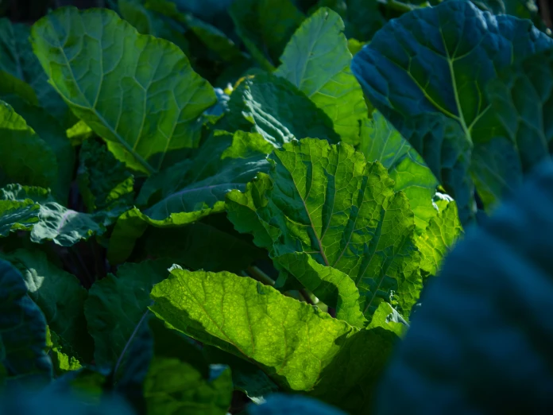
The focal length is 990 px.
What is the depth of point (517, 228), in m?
0.634
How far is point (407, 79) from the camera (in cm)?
101.4
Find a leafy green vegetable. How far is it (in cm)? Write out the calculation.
Pixel: (274, 332)
Endpoints: (155, 287), (372, 373)
Size in the image = sqrt((372 - 155)^2 + (373 - 287)^2) = 233 px
Real size: about 21.0 cm
Distance = focal length * real size / size in the image = 990 * 21.0 / 233 = 89.2 cm
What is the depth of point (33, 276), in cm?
104.2
